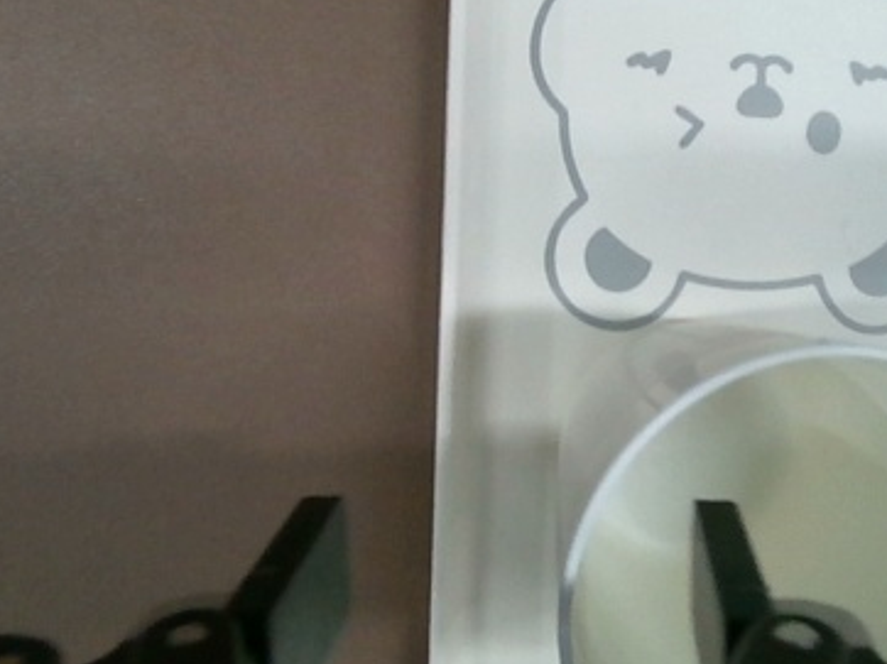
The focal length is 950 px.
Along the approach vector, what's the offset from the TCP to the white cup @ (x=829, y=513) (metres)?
Approx. 0.038 m.

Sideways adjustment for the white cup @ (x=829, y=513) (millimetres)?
Right 64 mm.

